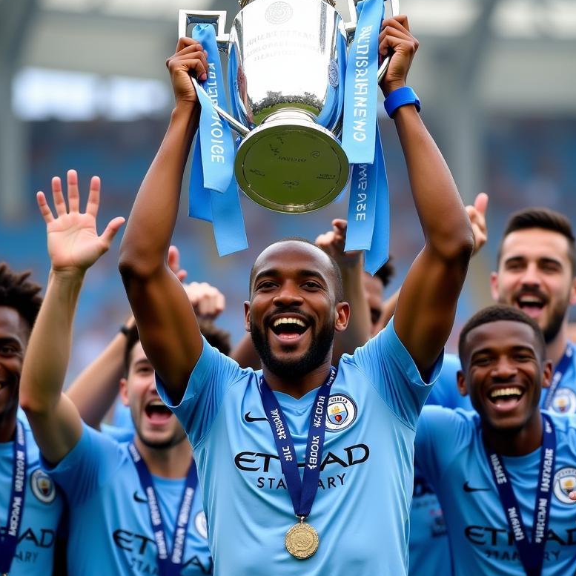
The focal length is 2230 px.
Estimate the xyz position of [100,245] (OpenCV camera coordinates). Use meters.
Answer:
(-0.65, -0.15, 7.73)

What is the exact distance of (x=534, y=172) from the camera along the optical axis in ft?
128

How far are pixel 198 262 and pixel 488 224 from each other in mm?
5027

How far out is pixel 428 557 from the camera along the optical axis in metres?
8.64

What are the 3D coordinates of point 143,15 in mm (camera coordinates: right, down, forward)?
(-2269, -4283, 35139)

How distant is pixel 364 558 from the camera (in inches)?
235

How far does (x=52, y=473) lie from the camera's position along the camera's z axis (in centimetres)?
805

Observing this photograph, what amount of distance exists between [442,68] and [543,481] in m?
29.3

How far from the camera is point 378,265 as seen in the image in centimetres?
642

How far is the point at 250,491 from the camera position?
6262 millimetres

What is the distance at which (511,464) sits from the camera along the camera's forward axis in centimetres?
806

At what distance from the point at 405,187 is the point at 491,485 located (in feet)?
100

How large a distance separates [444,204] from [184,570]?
2223 mm

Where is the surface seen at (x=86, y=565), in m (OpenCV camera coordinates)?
(-0.72, 1.00, 8.00)

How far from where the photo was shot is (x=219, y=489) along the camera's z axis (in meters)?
6.32

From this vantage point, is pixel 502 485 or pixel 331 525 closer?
pixel 331 525

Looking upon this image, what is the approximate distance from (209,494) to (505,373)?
1.83 metres

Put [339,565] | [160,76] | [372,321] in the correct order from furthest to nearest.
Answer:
[160,76] → [372,321] → [339,565]

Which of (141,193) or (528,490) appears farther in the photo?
(528,490)

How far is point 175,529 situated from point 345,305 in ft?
4.54

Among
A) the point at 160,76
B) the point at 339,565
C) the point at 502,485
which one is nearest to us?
the point at 339,565

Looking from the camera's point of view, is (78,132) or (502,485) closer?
(502,485)

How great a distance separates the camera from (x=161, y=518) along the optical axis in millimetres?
8153
